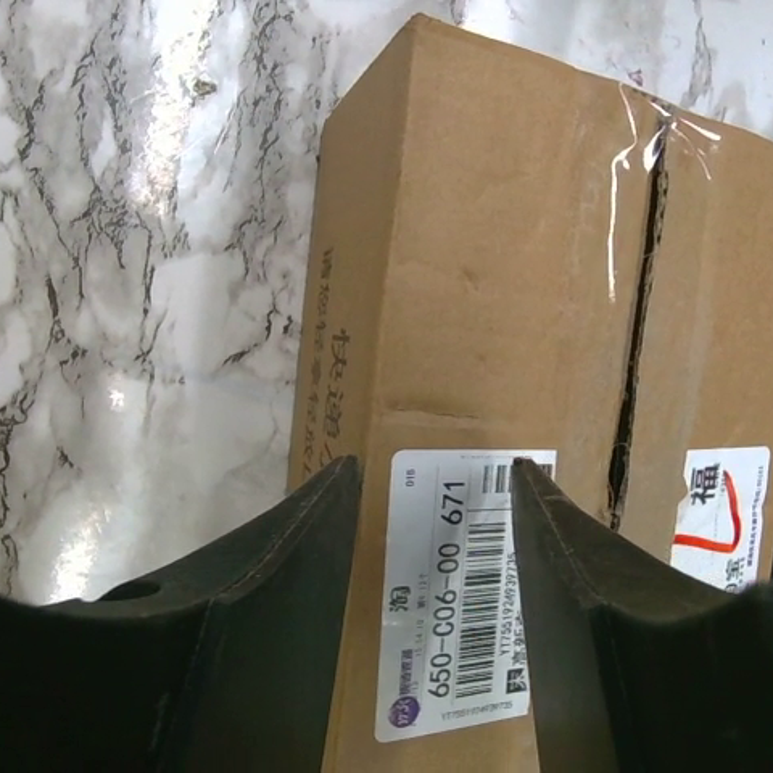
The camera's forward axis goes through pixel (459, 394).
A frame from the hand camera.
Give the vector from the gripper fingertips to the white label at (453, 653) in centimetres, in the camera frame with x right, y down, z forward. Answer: (0.5, 4.8, 1.3)
